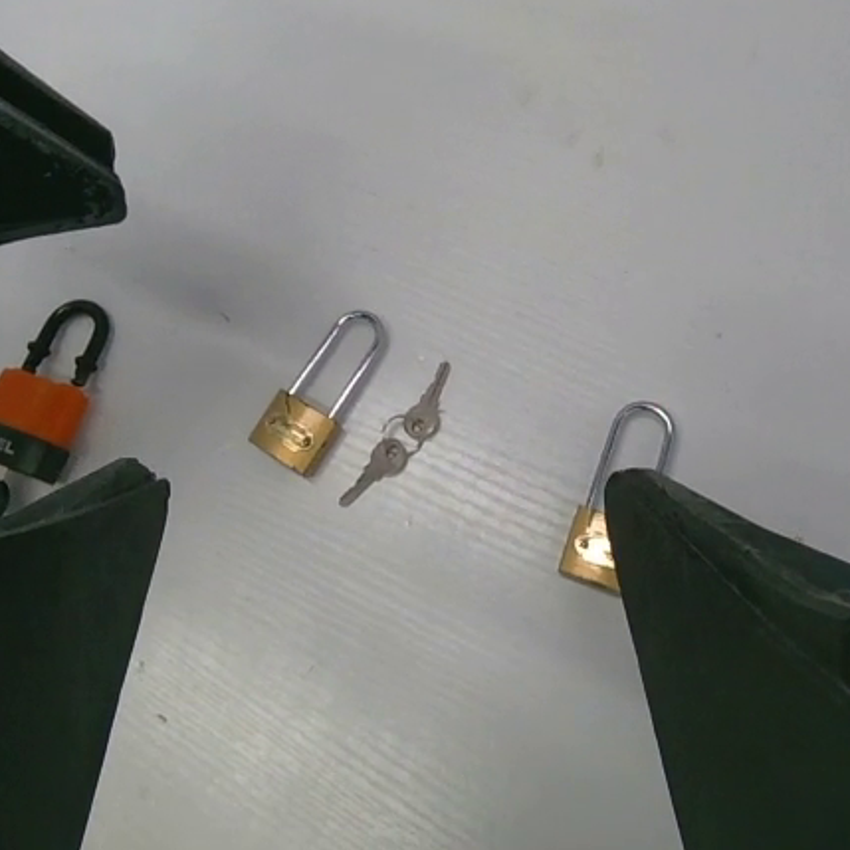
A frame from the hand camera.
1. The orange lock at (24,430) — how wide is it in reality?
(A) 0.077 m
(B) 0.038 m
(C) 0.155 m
B
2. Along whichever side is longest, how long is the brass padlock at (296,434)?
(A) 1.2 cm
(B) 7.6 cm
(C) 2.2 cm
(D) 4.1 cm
B
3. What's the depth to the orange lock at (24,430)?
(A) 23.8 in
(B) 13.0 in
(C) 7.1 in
B
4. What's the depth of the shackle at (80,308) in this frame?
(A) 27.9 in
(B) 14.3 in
B
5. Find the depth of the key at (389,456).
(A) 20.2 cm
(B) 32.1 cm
B
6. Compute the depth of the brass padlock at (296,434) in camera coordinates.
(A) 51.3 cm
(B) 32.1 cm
B
